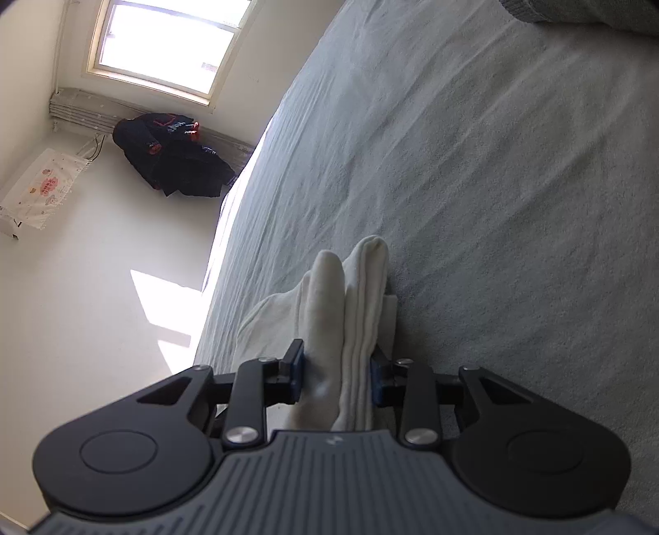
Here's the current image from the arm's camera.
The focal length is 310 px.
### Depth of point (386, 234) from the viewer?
229 millimeters

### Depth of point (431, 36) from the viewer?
239 millimeters

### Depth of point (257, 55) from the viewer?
1836 millimeters

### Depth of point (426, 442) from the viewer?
54 millimeters

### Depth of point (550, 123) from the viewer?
117 millimeters

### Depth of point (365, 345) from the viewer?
136 millimeters

